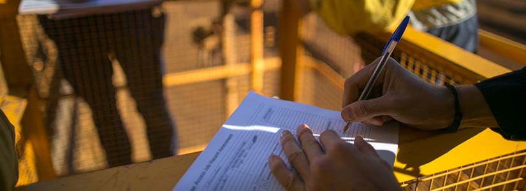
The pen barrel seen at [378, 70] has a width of 0.9 centimeters.
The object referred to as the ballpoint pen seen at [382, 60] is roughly 14.6 centimeters long.
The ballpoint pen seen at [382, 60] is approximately 0.8 centimeters in width.
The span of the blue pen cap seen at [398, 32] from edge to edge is 0.9 centimeters.
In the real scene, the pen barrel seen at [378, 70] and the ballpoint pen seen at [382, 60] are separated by 1.2 centimeters, point to point.
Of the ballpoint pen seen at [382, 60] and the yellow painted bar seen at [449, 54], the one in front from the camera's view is the ballpoint pen.
